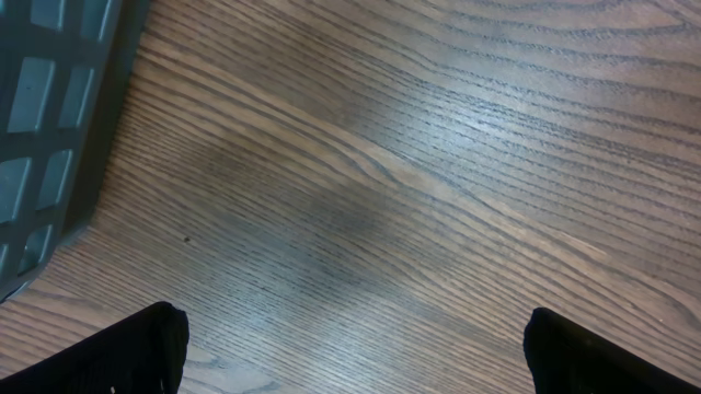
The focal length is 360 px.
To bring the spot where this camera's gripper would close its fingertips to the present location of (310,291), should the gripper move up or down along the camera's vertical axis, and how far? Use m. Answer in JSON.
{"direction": "down", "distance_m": 0.022}

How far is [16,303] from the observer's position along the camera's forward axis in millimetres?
222

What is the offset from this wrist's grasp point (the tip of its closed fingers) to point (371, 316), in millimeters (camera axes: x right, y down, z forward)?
(13, 38, 120)

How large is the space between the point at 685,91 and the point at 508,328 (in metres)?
0.160

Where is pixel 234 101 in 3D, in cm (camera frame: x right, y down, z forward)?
(-6.4, -5.3, 19.2)

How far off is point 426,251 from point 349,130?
0.267 ft

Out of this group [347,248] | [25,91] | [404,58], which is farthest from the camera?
[347,248]

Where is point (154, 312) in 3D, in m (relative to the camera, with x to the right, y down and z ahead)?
(-0.048, 0.028, 0.086)

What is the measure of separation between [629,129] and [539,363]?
0.163m

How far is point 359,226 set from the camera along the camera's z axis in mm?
204

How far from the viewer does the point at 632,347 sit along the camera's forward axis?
0.214 meters

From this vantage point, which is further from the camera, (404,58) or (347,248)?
(347,248)

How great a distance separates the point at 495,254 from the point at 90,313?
9.90 inches

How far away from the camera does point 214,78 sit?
0.190 m

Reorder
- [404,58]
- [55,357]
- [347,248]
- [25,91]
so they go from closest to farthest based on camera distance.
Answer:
[55,357]
[25,91]
[404,58]
[347,248]

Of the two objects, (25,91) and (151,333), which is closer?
(151,333)

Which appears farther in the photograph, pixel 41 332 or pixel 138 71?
pixel 41 332

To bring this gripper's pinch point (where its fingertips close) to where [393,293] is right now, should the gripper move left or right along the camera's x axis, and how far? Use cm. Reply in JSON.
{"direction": "right", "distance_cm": 2.5}

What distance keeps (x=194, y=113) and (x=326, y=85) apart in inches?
2.93

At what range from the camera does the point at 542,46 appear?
0.597 feet

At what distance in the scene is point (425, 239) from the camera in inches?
8.06

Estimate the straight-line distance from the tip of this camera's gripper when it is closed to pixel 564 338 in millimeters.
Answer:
51

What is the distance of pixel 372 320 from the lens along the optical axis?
0.216 meters

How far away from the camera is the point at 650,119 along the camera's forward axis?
18.8 cm

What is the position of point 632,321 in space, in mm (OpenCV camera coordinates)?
(168, 74, 211)

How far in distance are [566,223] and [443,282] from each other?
0.077 m

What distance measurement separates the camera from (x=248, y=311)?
0.217 meters
